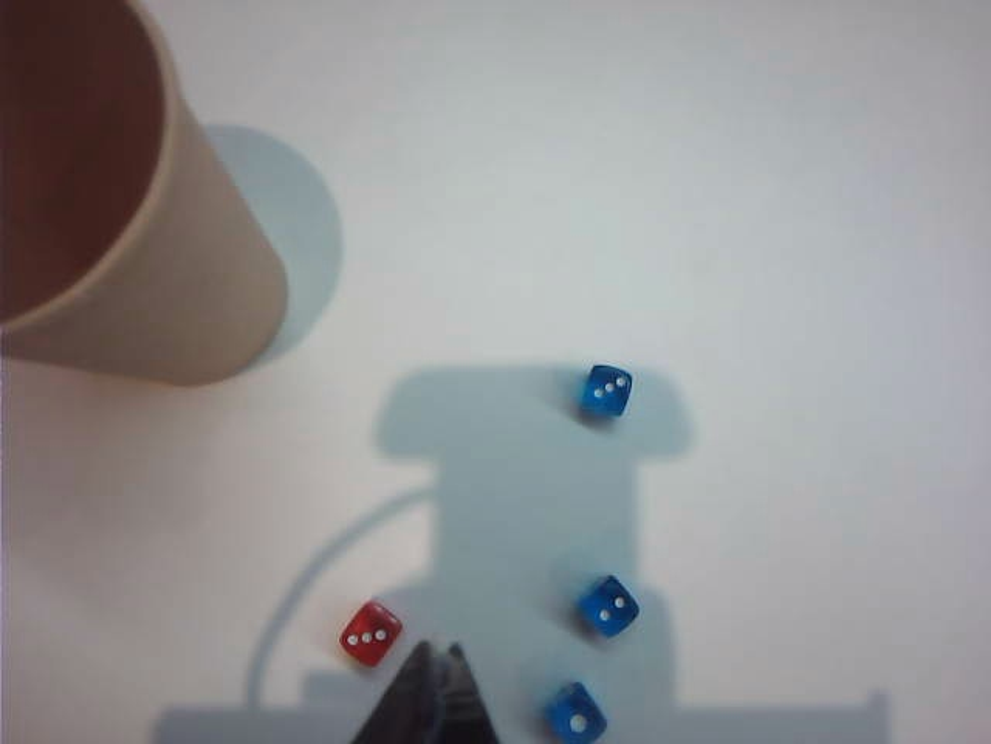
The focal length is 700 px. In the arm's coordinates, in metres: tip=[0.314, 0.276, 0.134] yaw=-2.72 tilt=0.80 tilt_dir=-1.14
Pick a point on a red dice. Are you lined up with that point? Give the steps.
Red dice: at (373, 628)
Going straight down, the gripper lands at: (478, 596)
Offset right in the image ≈ -0.027 m
Offset up in the image ≈ -0.008 m
Image right, in the arm's axes = (cos(yaw), sin(yaw)) = (cos(-2.72), sin(-2.72)) = (-0.912, -0.409)
Image up, in the arm's axes = (-sin(yaw), cos(yaw)) = (0.409, -0.912)
Move = offset right · image right + offset up · image up = -0.027 · (-0.912, -0.409) + (-0.008) · (0.409, -0.912) = (0.021, 0.018) m
Goal = tip + move = (0.314, 0.276) + (0.021, 0.018) = (0.335, 0.294) m
Length of the move = √(0.021² + 0.018²) = 0.028 m
Lined up (within 0.02 m)? 0.028 ≥ 0.02, so no
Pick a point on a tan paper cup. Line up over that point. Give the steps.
Tan paper cup: at (143, 272)
Going straight down, the gripper lands at: (478, 596)
Offset right in the image ≈ -0.056 m
Offset up in the image ≈ 0.059 m
Image right, in the arm's axes = (cos(yaw), sin(yaw)) = (cos(-2.72), sin(-2.72)) = (-0.912, -0.409)
Image up, in the arm's axes = (-sin(yaw), cos(yaw)) = (0.409, -0.912)
Move = offset right · image right + offset up · image up = -0.056 · (-0.912, -0.409) + 0.059 · (0.409, -0.912) = (0.075, -0.031) m
Goal = tip + move = (0.314, 0.276) + (0.075, -0.031) = (0.389, 0.245) m
Length of the move = √(0.075² + (-0.031)²) = 0.081 m
Lined up before the move (within 0.02 m)? 0.081 ≥ 0.02, so no
